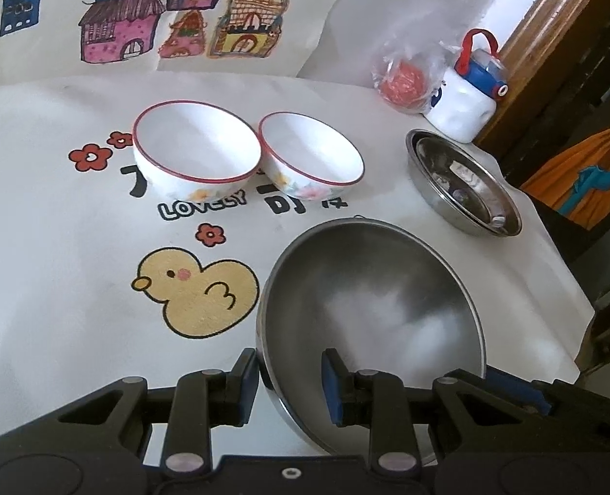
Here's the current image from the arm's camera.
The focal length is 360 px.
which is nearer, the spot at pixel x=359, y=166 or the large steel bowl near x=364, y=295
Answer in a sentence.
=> Of the spot at pixel x=359, y=166 and the large steel bowl near x=364, y=295, the one in front from the camera's view is the large steel bowl near x=364, y=295.
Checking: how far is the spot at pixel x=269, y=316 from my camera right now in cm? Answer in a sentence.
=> The spot at pixel x=269, y=316 appears at a camera distance of 15.0 cm.
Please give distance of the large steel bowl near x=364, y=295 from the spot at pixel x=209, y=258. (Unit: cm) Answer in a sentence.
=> The actual distance between the large steel bowl near x=364, y=295 and the spot at pixel x=209, y=258 is close to 9.3 cm.
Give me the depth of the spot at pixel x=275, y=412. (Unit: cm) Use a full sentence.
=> The camera's distance to the spot at pixel x=275, y=412 comes out to 16.9 cm.
